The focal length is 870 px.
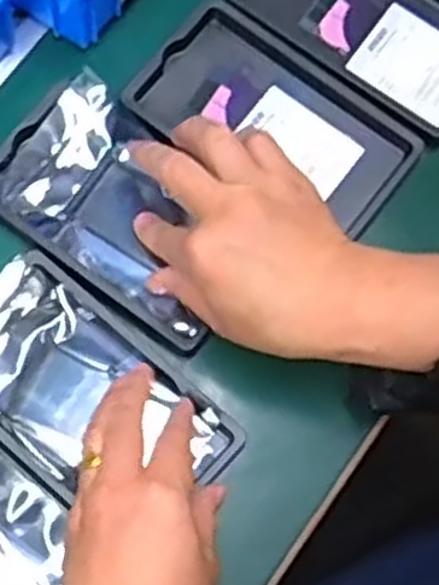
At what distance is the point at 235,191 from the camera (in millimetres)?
434

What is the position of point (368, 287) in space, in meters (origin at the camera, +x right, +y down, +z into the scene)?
(0.069, -0.002, 0.413)

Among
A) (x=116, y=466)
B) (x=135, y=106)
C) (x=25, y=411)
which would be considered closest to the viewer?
(x=116, y=466)

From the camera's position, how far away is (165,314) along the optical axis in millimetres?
490

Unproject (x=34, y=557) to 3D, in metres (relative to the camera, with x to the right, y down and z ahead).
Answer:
(-0.096, 0.137, 0.435)

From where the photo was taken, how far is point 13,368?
0.468 meters

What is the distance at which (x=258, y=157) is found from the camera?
448 mm

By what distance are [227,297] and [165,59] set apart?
182 millimetres

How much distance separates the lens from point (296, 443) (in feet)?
1.593

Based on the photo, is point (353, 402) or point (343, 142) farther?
point (343, 142)

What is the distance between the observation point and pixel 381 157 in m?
0.541

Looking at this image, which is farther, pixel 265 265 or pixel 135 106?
pixel 135 106

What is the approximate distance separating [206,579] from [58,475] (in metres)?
0.096

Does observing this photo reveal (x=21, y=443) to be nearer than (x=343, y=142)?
Yes

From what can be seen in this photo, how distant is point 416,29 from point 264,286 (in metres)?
0.236

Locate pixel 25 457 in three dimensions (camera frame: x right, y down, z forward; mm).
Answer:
(-101, 86, 443)

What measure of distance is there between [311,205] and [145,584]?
201mm

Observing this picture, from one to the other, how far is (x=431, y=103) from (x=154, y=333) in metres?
0.225

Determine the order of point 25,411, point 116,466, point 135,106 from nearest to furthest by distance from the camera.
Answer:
point 116,466 < point 25,411 < point 135,106

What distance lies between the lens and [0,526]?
1.433 feet

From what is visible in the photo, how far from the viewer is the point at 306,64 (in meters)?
0.544

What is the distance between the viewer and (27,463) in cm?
44.2

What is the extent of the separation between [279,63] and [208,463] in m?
0.245
